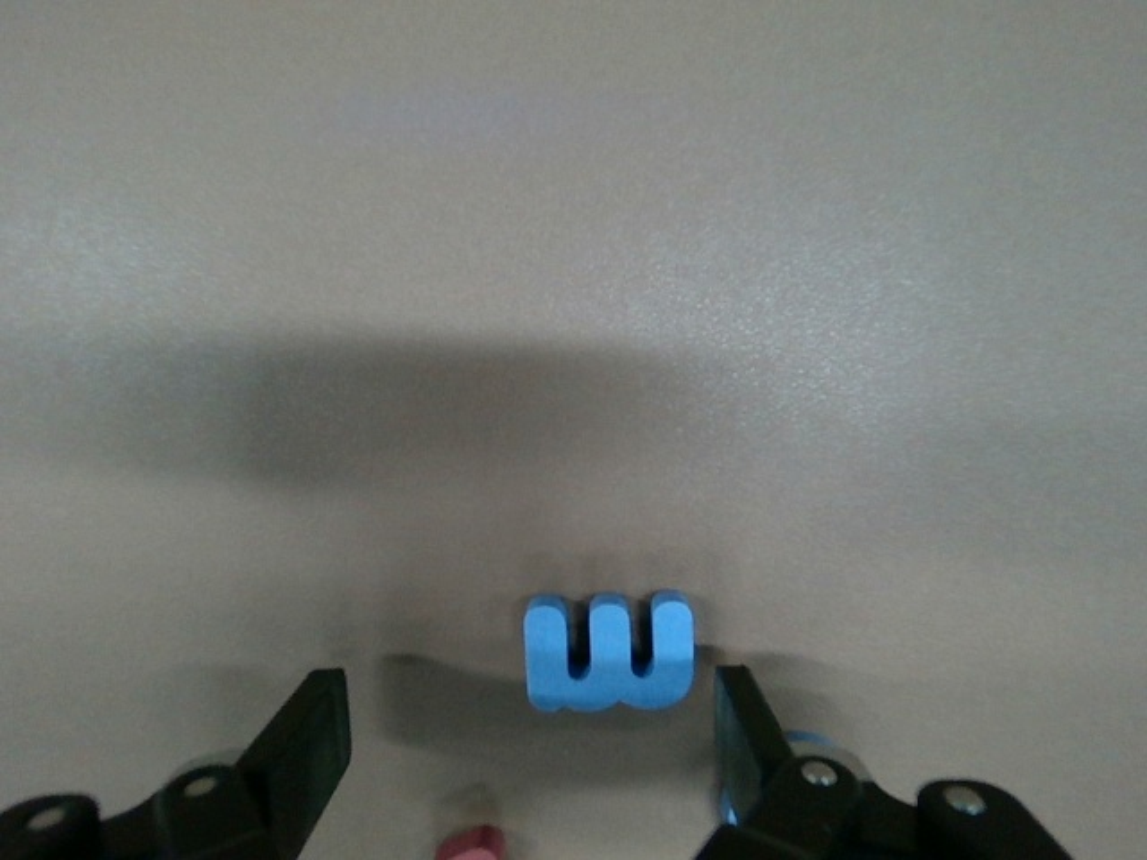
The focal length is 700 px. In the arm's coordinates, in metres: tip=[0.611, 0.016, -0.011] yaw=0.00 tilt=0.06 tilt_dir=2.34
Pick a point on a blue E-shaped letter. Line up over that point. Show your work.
Blue E-shaped letter: at (612, 653)
Going straight down, the gripper lands at: (531, 685)
Offset right in the picture ≈ 0.019 m
Offset up in the picture ≈ 0.014 m
Picture right, in the arm's axes = (cos(yaw), sin(yaw)) = (cos(0.00), sin(0.00)) = (1.000, 0.000)
Picture up, in the arm's axes = (-sin(yaw), cos(yaw)) = (0.000, 1.000)
Move = offset right × picture right + offset up × picture up = 0.019 × (1.000, 0.000) + 0.014 × (0.000, 1.000) = (0.019, 0.014) m
Target = tip + move = (0.611, 0.016) + (0.019, 0.014) = (0.630, 0.030) m
Distance to move = √(0.019² + 0.014²) = 0.024 m
Lined up before the move (within 0.02 m)? 0.024 ≥ 0.02, so no
